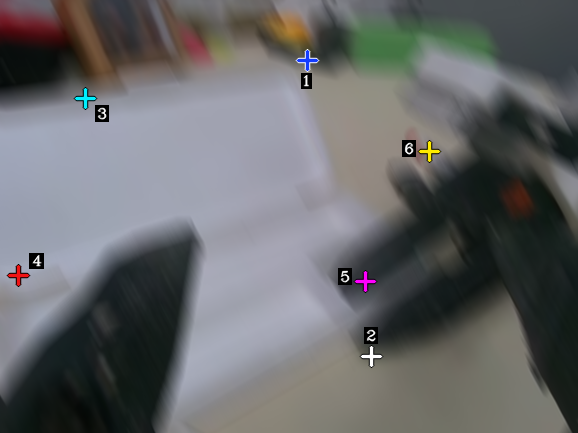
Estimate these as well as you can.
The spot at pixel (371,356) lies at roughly 205 mm from the camera.
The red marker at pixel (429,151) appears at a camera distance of 376 mm.
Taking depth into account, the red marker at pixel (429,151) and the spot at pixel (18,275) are 311 mm apart.
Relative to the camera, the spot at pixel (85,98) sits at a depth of 229 mm.
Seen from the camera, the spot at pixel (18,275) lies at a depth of 221 mm.
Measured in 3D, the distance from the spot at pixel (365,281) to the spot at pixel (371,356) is 37 mm.
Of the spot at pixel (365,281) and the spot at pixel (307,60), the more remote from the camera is the spot at pixel (307,60).
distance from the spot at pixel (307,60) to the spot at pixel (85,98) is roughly 449 mm
